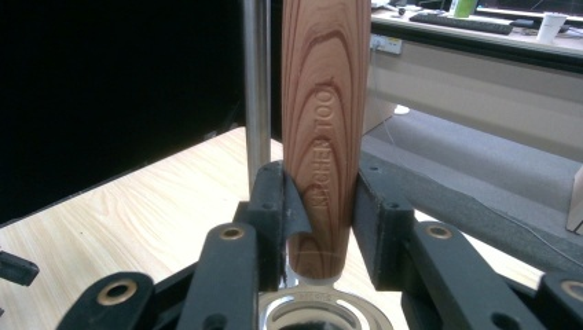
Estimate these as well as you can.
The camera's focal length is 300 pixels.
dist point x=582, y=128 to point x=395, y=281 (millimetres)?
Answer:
1580
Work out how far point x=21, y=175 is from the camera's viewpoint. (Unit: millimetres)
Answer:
988
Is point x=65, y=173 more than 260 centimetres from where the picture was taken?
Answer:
No.
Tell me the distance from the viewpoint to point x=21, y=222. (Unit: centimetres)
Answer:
44.2
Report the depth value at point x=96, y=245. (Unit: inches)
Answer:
16.3
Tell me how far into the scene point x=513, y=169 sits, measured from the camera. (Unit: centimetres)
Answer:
176.3
